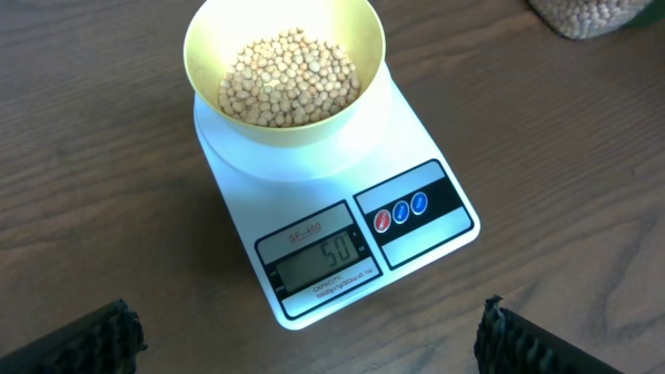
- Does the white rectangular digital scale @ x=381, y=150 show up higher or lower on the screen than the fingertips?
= higher
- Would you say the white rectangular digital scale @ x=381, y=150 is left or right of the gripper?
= right
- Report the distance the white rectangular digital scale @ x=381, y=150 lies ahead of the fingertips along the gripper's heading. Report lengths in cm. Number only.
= 17.4
